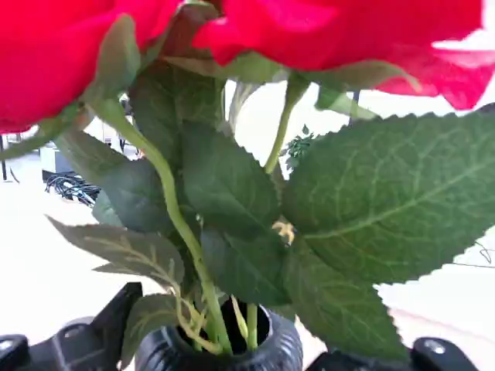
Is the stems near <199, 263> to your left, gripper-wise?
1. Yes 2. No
1
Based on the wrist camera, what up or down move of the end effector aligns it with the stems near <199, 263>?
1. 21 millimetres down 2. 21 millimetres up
2
